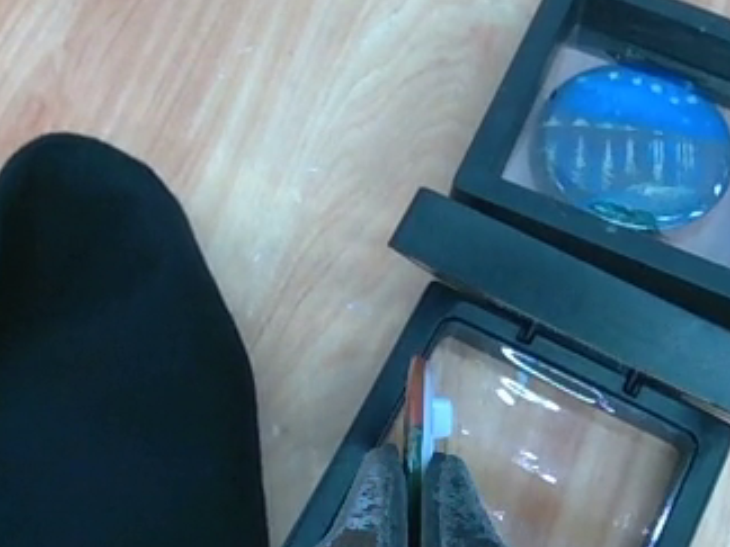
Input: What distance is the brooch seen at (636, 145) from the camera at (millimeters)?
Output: 210mm.
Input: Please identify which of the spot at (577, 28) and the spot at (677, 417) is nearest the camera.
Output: The spot at (677, 417).
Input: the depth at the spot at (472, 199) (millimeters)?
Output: 196mm.
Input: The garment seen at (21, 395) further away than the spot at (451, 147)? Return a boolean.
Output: False
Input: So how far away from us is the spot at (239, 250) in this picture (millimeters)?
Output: 216mm.
